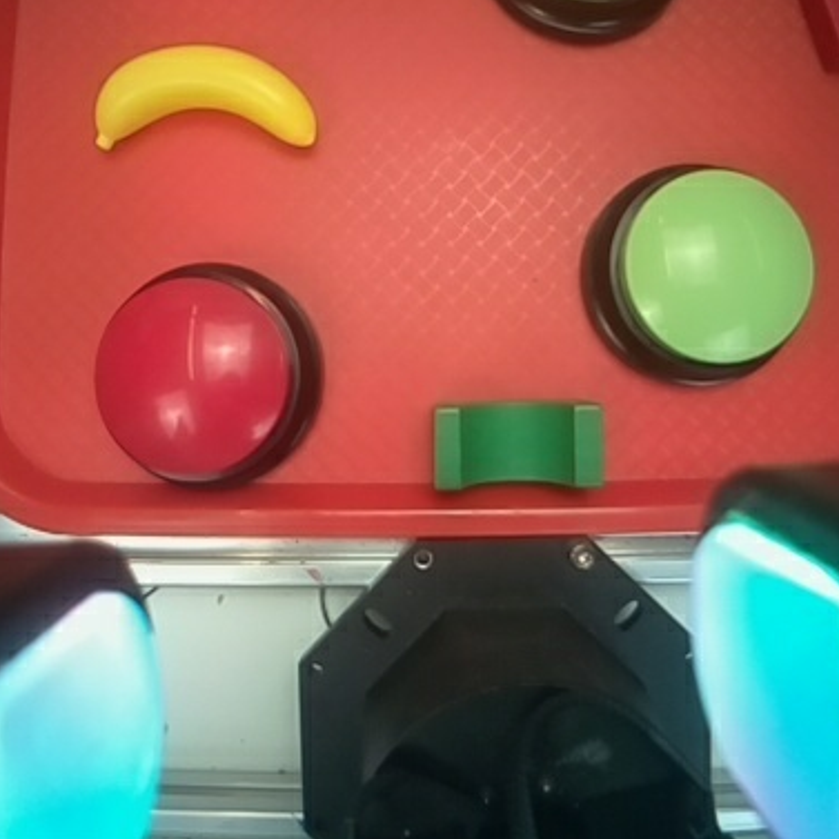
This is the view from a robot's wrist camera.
The width across the small green block works out to 29 mm.
The yellow banana lies at roughly 283 mm from the camera.
The red tray appears at a camera distance of 281 mm.
The estimated depth of the green button @ <715, 268> from the camera is 258 mm.
The true width of the red button @ <194, 372> is 70 mm.
End to end, the small green block spans about 62 mm.
